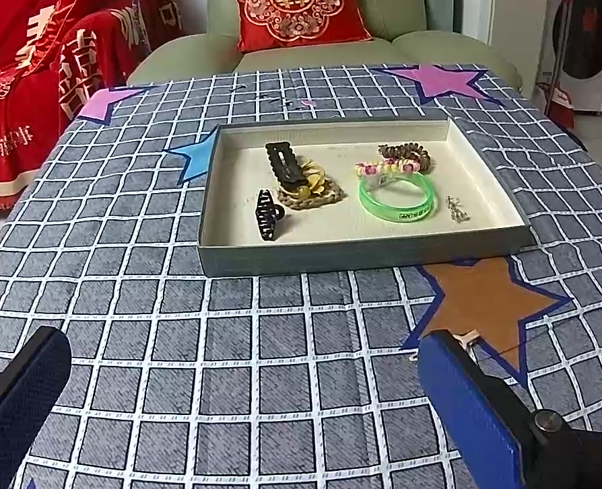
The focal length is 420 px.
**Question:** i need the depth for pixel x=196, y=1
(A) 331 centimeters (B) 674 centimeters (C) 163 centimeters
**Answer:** C

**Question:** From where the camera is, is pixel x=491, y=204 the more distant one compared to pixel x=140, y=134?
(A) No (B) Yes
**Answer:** A

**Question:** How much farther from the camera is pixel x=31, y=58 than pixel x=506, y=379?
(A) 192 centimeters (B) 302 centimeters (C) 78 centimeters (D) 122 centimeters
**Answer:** C

